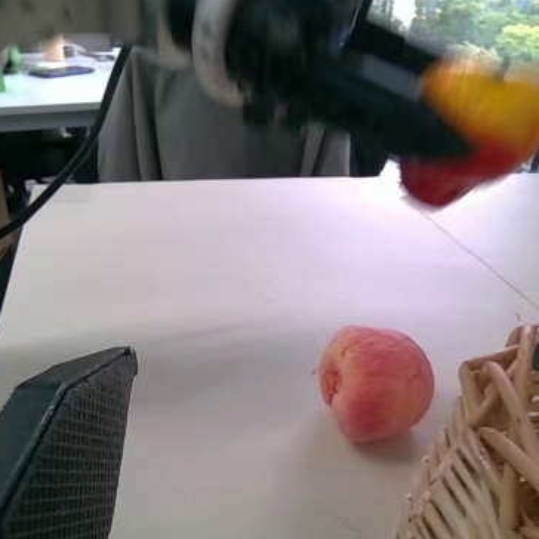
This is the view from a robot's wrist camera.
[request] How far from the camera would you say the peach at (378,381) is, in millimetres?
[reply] About 282 millimetres.
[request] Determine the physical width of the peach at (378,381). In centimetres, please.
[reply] About 5.9 centimetres.
